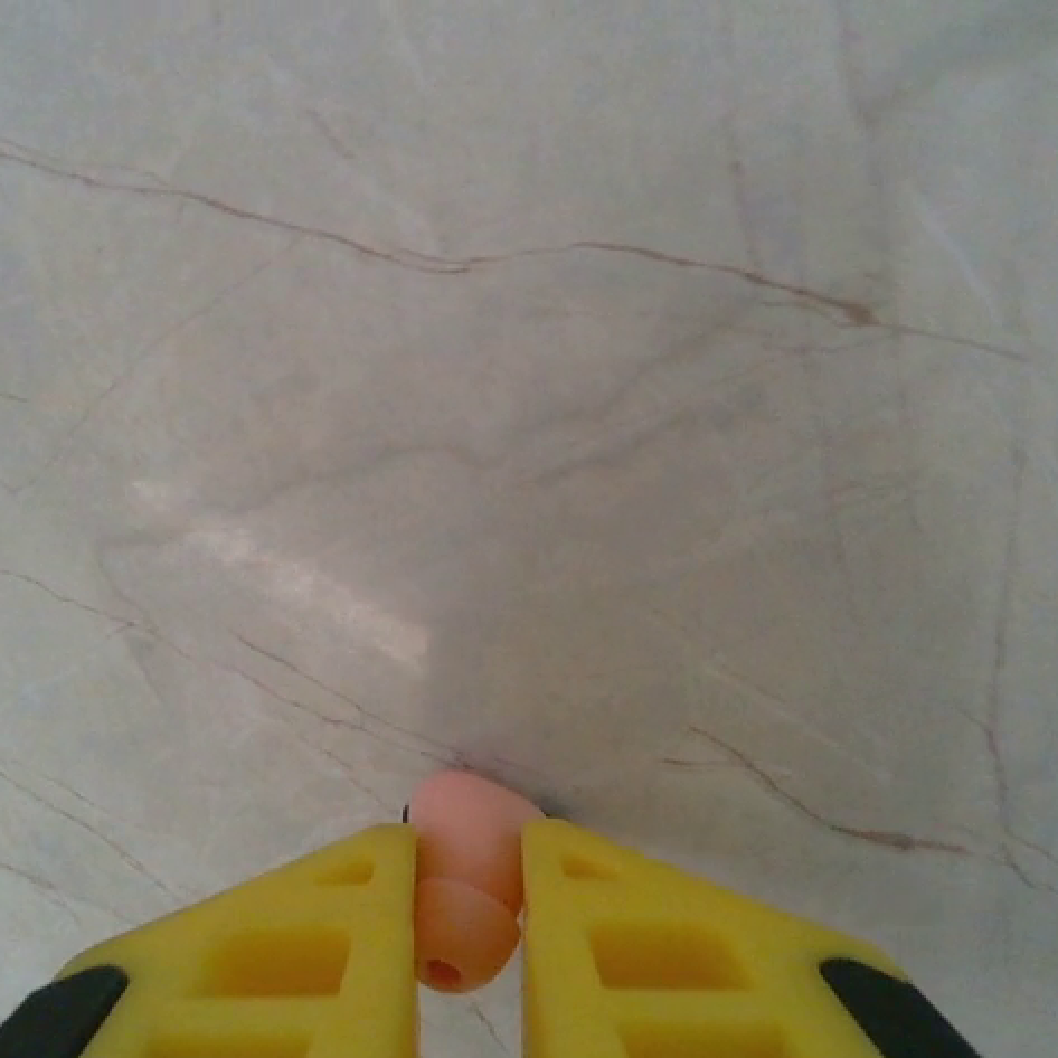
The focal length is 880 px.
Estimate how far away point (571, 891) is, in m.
0.074
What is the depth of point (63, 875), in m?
0.127
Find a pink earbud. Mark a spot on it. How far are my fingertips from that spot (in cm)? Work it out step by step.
Where the fingertips would meet: pixel (468, 871), depth ≈ 9.3 cm
Pink earbud: pixel (468, 822), depth ≈ 9.5 cm
Forward = object depth - fingertip depth = 9.5 - 9.3 = 0.2 cm
Right of the fingertips ≈ 0.0 cm
Down from the fingertips ≈ -0.5 cm
Distance = √(forward² + right² + down²) = √(0.2² + 0.0² + (-0.5)²) = 0.5 cm
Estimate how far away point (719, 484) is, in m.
0.085
